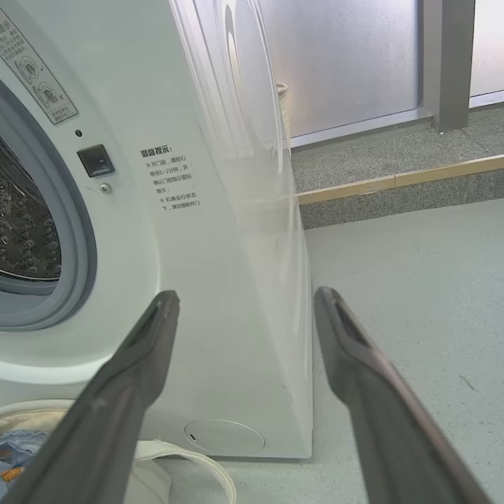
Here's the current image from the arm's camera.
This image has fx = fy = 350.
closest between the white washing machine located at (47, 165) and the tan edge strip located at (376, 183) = the white washing machine
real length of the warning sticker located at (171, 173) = 4.7 cm
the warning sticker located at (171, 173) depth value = 23.5 cm
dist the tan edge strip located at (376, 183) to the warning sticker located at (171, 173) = 78.0 cm
